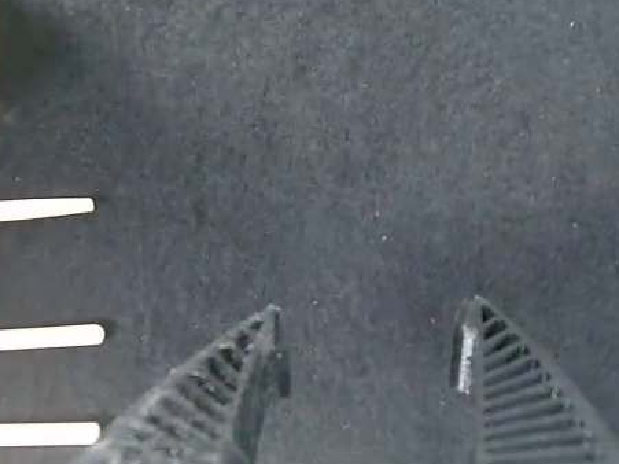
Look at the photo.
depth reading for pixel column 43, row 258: 0.182 m
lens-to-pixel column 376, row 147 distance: 0.181 m
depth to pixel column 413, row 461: 0.169 m
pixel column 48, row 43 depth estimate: 0.191 m
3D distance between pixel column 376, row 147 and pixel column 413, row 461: 0.089 m
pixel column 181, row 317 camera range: 0.178 m
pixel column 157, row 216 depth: 0.182 m
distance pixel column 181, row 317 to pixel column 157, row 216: 0.030 m
